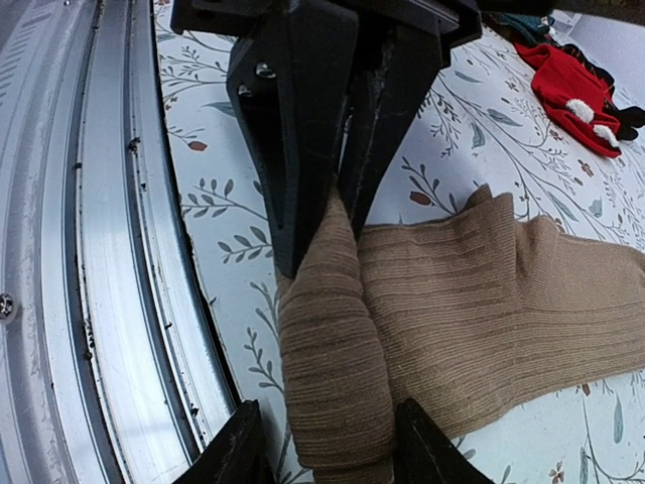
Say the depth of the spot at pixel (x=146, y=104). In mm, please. 152 millimetres
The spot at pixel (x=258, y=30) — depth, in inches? 3 inches
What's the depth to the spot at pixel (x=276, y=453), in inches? 4 inches
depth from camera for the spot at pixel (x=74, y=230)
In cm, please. 11 centimetres
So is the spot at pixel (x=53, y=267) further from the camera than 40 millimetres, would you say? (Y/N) Y
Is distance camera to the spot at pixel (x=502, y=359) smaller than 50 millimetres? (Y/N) N
